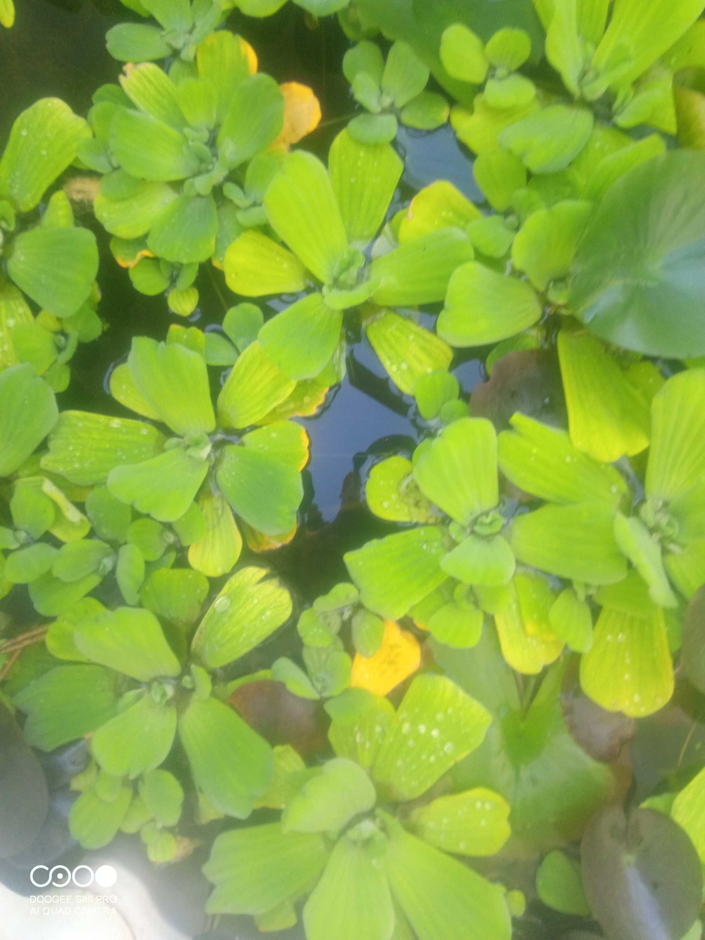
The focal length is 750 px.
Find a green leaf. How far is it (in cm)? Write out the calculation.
Location: (307, 214)
Endpoints: (289, 157), (330, 283)
Span in the image = √((330 - 289)² + (283 - 157)²) = 133 px
True span ≈ 6.9 cm
Depth = focal length × true span / span in the image = 750 × 6.9 / 133 = 38.9 cm
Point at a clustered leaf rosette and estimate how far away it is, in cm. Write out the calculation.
Location: (155, 708)
Endpoints: (82, 843), (248, 567)
Span in the image = √((248 - 82)² + (843 - 567)²) = 322 px
True span ≈ 18.0 cm
Depth = focal length × true span / span in the image = 750 × 18.0 / 322 = 41.9 cm
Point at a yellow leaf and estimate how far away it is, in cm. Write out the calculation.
Location: (387, 662)
Endpoints: (361, 688), (414, 636)
Span in the image = √((414 - 361)² + (688 - 636)²) = 74 px
True span ≈ 4.1 cm
Depth = focal length × true span / span in the image = 750 × 4.1 / 74 = 41.6 cm
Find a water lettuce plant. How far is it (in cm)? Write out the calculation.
Location: (342, 264)
Endpoints: (295, 153), (402, 390)
Span in the image = √((402 - 295)² + (390 - 153)²) = 260 px
True span ≈ 14.0 cm
Depth = focal length × true span / span in the image = 750 × 14.0 / 260 = 40.4 cm
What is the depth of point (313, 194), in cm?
38.7
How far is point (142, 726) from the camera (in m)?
0.407
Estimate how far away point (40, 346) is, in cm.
41.8
